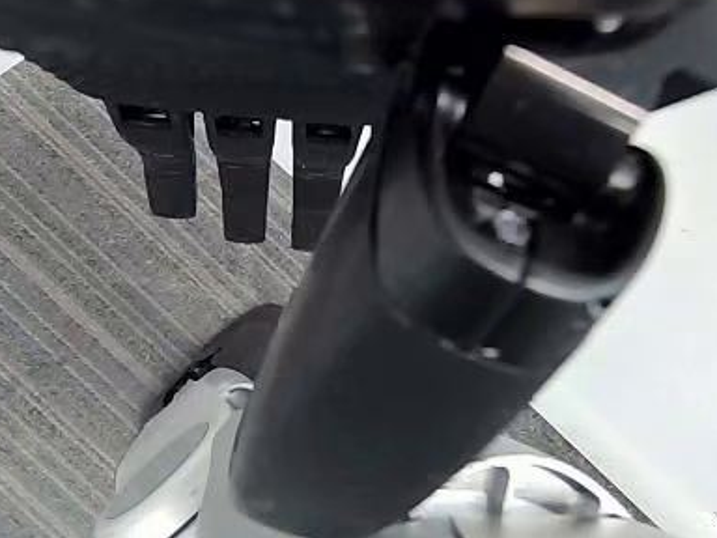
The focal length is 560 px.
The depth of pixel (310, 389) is 7.5 cm.
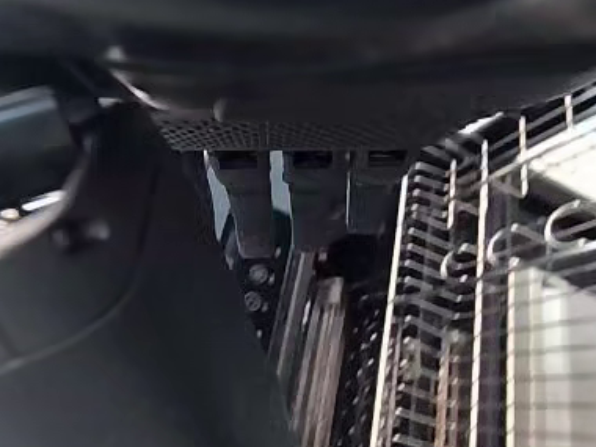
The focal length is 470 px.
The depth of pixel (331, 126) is 7.6 cm.
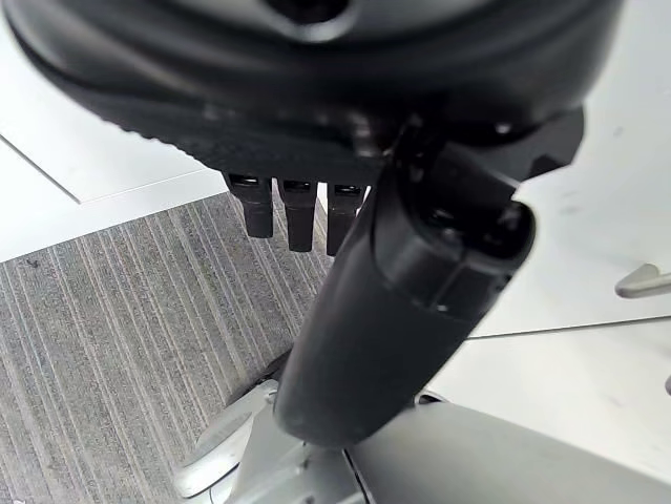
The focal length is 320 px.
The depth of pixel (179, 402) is 56.0 cm.
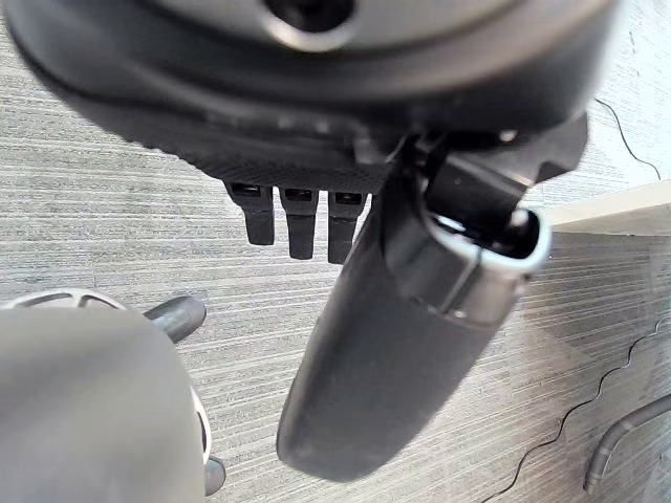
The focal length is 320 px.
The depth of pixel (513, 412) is 93.1 cm.
